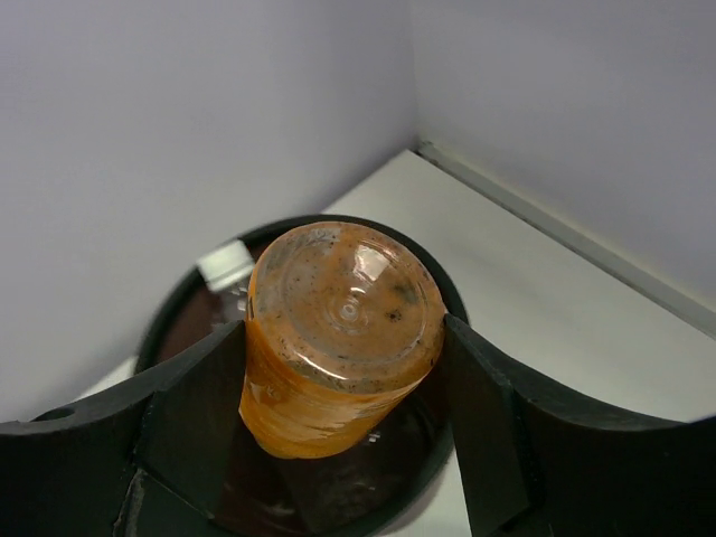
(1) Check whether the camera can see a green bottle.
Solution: No.
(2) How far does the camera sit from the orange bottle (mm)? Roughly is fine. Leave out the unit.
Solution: 123
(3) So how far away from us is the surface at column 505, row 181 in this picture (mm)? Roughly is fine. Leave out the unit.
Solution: 609
